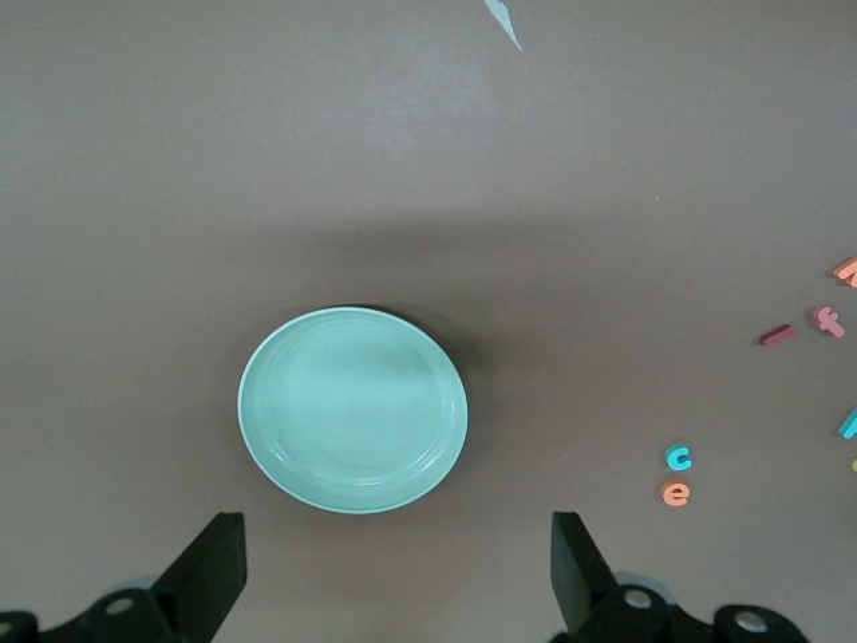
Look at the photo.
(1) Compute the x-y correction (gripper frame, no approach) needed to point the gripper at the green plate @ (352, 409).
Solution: Move the gripper 6.2 cm to the left and 3.8 cm down.
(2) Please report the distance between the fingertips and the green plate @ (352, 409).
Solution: The green plate @ (352, 409) is 31.1 cm away.
